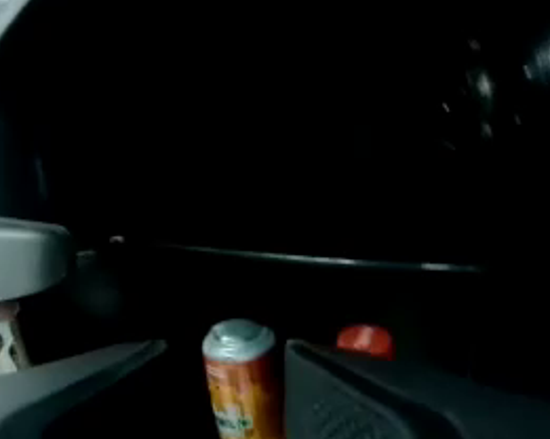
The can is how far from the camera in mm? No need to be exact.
Approximately 245 mm.
